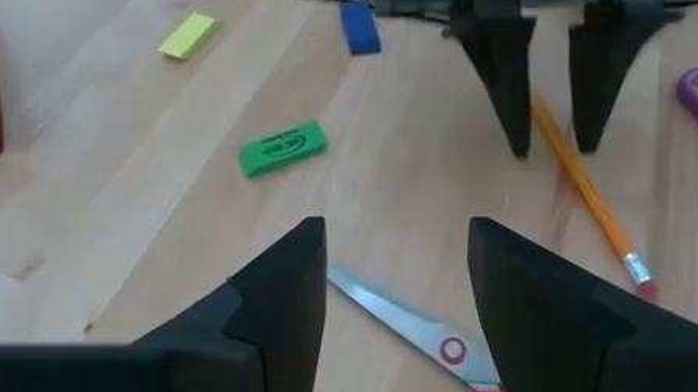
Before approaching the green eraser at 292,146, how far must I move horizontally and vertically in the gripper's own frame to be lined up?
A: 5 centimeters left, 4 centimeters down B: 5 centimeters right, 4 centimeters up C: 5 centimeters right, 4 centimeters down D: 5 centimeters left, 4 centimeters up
A
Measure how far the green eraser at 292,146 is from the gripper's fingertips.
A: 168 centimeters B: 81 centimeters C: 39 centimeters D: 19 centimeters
D
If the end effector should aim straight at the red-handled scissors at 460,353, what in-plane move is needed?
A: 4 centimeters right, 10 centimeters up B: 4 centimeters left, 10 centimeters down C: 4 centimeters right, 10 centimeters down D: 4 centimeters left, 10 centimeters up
C
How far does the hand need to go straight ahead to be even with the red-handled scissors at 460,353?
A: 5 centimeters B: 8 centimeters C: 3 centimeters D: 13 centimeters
B
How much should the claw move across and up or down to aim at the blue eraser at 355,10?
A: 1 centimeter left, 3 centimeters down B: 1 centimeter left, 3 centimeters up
B
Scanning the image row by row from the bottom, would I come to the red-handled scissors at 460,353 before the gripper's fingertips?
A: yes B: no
A
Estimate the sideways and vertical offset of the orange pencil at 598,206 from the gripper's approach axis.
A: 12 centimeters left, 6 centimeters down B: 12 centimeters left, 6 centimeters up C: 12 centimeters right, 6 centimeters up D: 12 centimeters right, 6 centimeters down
D
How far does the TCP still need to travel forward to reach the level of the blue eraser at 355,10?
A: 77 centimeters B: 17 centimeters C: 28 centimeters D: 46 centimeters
C
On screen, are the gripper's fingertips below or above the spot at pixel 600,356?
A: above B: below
A
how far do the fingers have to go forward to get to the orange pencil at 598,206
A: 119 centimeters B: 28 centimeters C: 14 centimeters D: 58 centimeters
C
